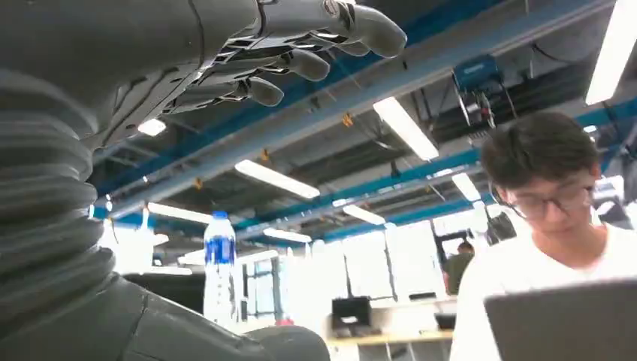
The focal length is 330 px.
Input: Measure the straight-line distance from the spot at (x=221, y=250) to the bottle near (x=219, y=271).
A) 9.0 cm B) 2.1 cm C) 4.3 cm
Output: C)
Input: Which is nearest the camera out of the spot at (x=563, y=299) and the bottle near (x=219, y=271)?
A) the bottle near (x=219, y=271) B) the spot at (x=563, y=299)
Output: B)
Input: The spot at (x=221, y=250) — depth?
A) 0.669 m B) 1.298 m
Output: A)
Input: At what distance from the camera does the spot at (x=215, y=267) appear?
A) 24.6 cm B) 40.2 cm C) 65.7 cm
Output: C)
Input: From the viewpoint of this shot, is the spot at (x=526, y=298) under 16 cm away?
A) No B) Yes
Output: A)
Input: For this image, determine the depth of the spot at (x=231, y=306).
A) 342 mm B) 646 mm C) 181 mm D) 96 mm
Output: B)
